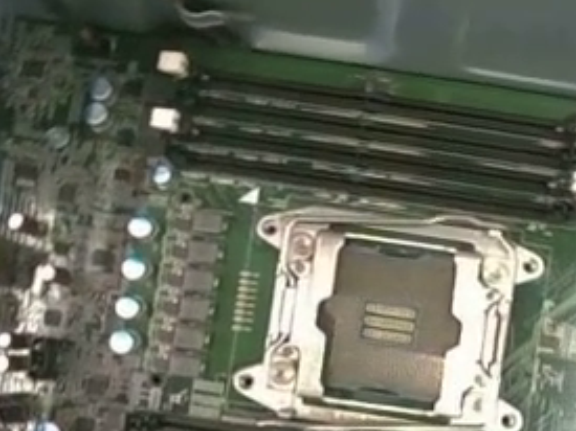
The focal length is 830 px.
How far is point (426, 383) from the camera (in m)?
0.296
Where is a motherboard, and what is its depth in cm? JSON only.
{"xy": [302, 337], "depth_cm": 29.4}
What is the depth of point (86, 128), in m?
0.305
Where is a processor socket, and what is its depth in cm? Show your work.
Position in the image: (390, 306)
Edges: (271, 311), (506, 334)
Span in the image = √((506 - 271)² + (334 - 311)²) = 236 px
Physical span ≈ 8.5 cm
Depth = focal length · physical span / span in the image = 830 · 8.5 / 236 = 29.9 cm
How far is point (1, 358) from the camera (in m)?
0.290
